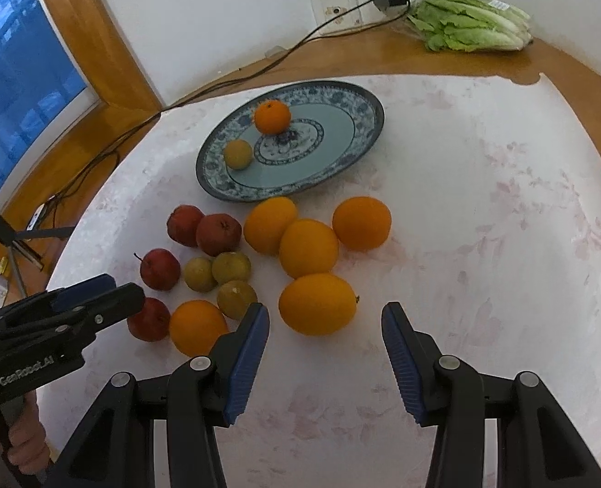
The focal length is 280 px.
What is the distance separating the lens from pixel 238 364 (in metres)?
0.080

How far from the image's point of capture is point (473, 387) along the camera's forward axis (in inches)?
2.31

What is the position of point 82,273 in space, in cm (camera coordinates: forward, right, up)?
(25.3, -25.1, -3.5)

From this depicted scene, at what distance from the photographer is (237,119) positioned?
282mm

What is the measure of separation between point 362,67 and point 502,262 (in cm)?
30.9

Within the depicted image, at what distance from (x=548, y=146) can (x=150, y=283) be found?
13.15 inches

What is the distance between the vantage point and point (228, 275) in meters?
0.171

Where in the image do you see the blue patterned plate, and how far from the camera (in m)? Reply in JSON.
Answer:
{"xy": [363, 130], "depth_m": 0.218}

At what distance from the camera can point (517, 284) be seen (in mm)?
125

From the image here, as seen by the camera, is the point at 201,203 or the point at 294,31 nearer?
the point at 201,203

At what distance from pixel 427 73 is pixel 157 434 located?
436 mm

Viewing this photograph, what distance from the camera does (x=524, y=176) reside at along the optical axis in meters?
0.155

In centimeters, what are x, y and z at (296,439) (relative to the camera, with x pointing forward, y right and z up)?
(12.3, -0.5, -10.3)

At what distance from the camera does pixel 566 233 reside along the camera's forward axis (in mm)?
123

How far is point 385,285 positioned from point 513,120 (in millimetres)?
202

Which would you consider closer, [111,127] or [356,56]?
[356,56]

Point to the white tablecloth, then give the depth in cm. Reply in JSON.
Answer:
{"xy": [486, 213], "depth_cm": 15.4}

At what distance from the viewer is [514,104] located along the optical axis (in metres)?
0.197

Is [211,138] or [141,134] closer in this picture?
[211,138]
